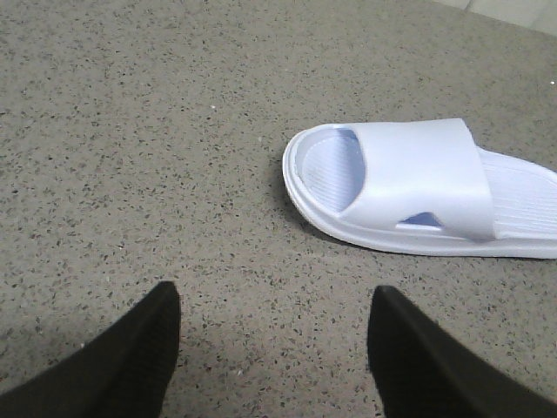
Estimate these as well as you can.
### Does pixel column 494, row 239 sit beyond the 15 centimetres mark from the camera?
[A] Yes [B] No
[A]

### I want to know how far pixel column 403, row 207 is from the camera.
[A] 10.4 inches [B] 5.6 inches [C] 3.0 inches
[A]

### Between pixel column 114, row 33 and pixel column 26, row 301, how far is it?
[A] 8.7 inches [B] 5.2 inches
[A]

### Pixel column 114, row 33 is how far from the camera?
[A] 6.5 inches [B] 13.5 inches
[B]

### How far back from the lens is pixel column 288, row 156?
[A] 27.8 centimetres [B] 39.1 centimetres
[A]

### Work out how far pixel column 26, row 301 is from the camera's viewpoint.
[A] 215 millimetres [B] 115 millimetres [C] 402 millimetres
[A]

